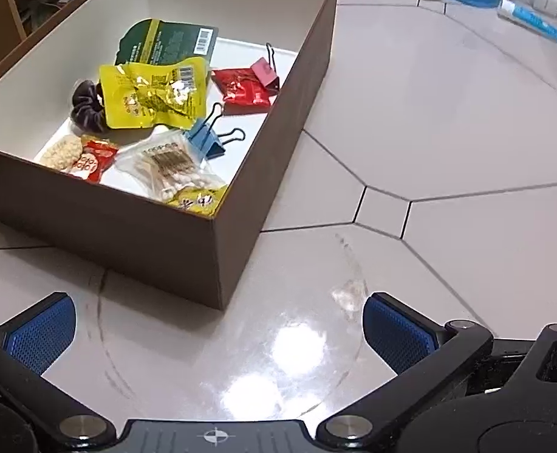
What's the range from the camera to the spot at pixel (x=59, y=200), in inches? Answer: approximately 10.8in
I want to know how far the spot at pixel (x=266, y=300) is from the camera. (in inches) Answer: approximately 13.4in
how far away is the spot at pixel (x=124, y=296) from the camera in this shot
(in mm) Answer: approximately 333mm
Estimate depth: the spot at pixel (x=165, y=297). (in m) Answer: approximately 0.335m
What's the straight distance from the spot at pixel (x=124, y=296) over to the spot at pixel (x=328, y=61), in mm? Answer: approximately 348mm
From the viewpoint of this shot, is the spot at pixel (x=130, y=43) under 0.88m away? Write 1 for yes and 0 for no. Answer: 1
